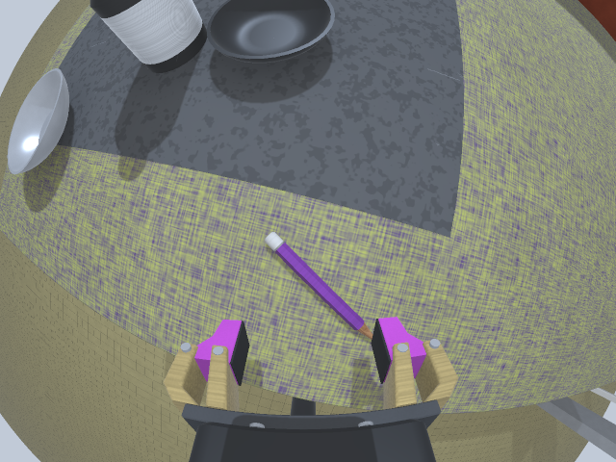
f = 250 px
gripper advance to level with the pencil (meters):
0.039
end effector to the bowl seen at (51, 129) axial (meters):
0.077
gripper-frame in-plane end effector move to the bowl seen at (269, 28) (meters; use signs: + is left and up):
(+0.033, +0.181)
